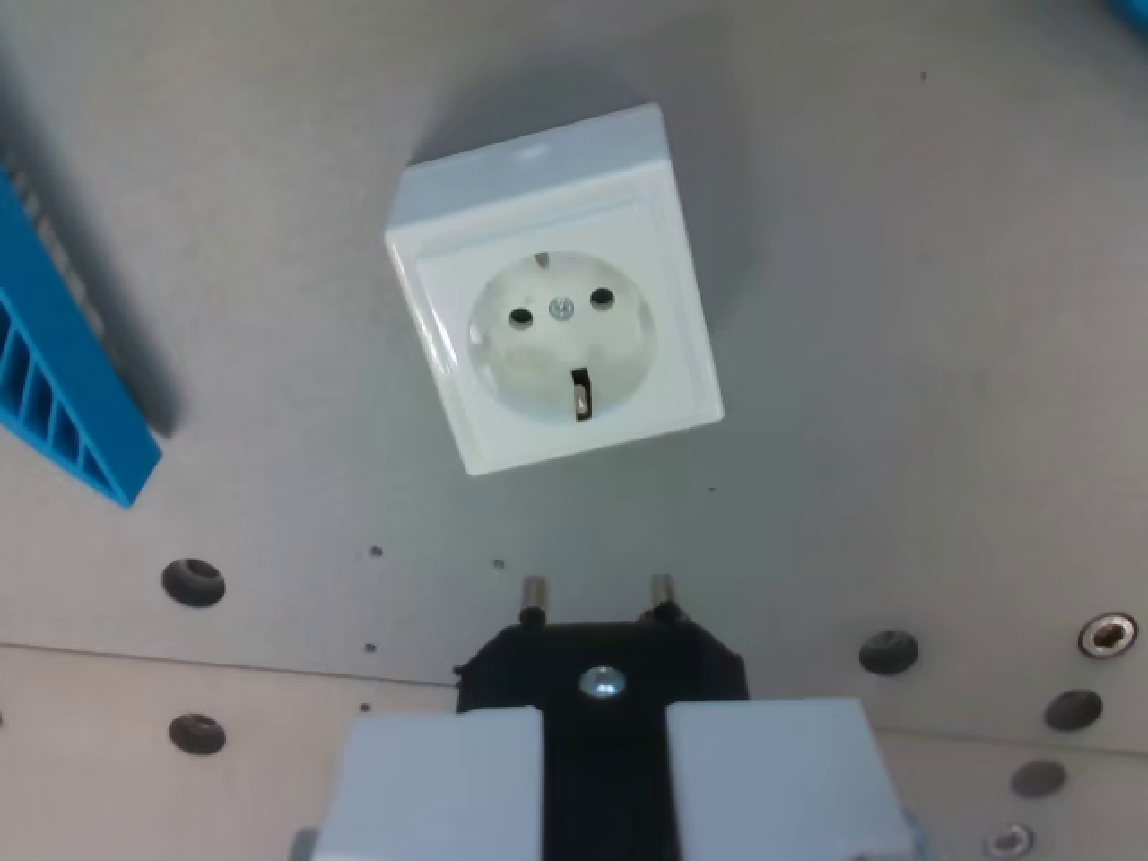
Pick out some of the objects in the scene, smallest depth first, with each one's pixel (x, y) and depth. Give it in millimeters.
1. white power socket: [547, 278]; 241 mm
2. metal screw: [562, 307]; 247 mm
3. blue plastic part: [61, 393]; 259 mm
4. metal screw: [1107, 635]; 335 mm

